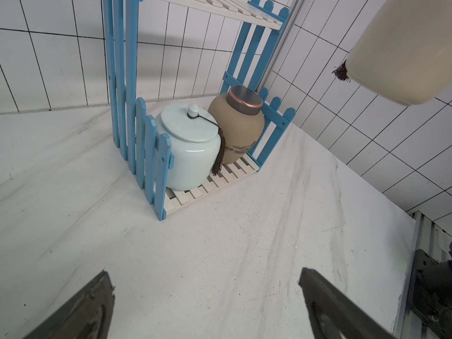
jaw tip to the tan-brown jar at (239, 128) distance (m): 0.30
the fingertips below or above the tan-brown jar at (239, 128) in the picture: below
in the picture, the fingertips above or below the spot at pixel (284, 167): below
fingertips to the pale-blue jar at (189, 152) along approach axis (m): 0.20
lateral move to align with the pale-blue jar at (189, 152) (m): left: 0.02
